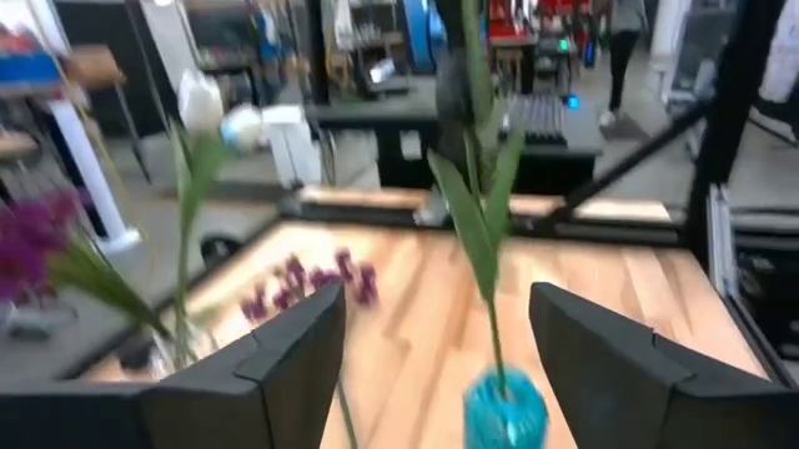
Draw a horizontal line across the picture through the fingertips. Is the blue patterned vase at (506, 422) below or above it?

below

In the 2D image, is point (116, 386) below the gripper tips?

yes

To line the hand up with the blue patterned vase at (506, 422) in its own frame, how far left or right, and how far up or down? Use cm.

right 5.3 centimeters and down 14.0 centimeters

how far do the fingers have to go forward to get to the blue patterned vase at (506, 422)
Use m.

0.094 meters

